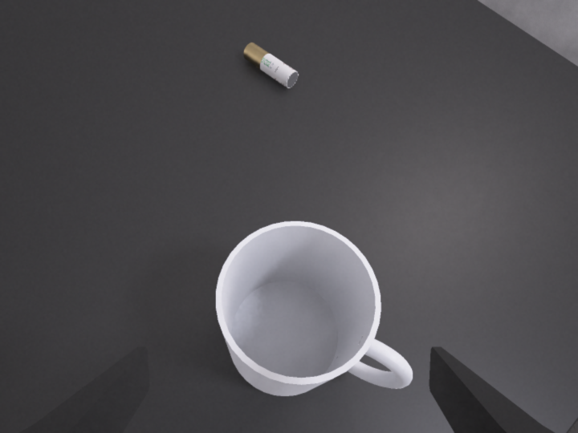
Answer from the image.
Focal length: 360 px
Gripper needs to face the battery near x=270, y=65. What's the shift across and up/down? Tell me briefly. Answer: Jog 2.5 centimetres left and 19.0 centimetres up.
Sideways adjustment for the mug near x=303, y=311? Tell me briefly. Answer: Approximately 1.0 centimetres right.
L/R offset to point x=39, y=296 from the tips? Tell me briefly. Answer: Maybe 19.8 centimetres left.
Point x=104, y=297: left or right of the hand? Tell me briefly. Answer: For point x=104, y=297, it's left.
What lateral offset do the fingertips have to make up to be aligned with point x=286, y=270? Tell me briefly. Answer: Close to 0.4 centimetres left.
